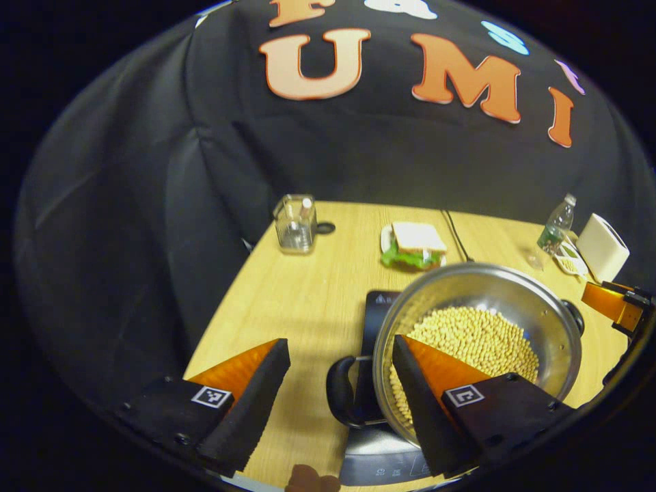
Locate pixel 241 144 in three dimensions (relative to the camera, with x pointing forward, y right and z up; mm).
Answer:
(651, -307, 405)

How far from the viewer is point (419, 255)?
0.41 metres

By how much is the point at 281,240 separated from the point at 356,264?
0.16m

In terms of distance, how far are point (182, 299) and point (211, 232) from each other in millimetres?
309

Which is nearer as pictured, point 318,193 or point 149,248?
point 149,248

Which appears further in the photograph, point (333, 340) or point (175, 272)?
point (175, 272)

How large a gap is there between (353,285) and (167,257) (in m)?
0.59

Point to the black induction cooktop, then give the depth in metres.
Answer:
(378, 301), 0.303 metres

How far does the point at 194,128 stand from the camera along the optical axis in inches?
23.22

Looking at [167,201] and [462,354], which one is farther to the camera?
[167,201]

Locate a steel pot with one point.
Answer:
(515, 294)

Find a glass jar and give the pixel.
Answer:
(295, 224)

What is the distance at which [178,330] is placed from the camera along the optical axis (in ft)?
1.87

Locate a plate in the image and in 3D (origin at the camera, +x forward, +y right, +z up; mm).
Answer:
(386, 240), at (480, 132, 13)

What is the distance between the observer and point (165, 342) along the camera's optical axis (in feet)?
1.64

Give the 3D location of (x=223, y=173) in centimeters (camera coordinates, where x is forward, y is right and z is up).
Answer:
(71.6, -39.7, 31.1)

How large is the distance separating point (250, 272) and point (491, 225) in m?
0.71

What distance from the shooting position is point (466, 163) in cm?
50.5

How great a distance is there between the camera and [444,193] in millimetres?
593

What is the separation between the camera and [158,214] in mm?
528

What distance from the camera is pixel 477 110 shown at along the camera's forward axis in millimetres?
376
